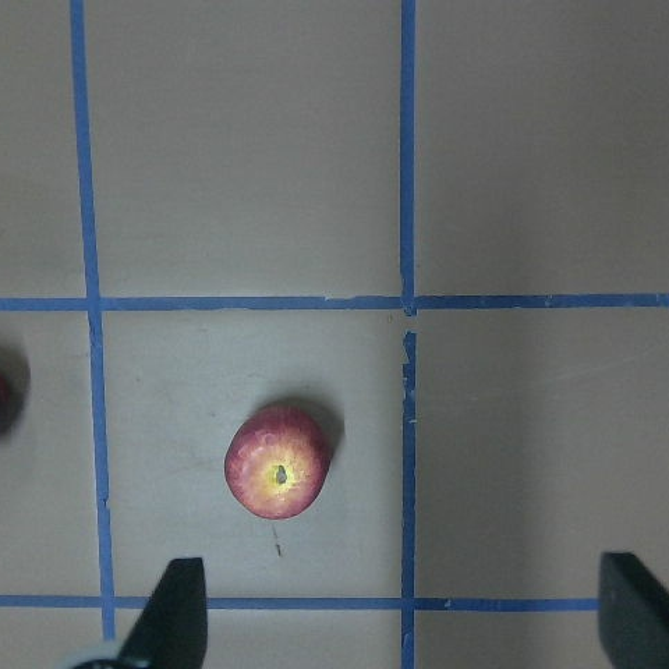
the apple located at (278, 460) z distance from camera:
44 centimeters
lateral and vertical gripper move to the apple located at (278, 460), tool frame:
6 centimeters to the left and 6 centimeters down
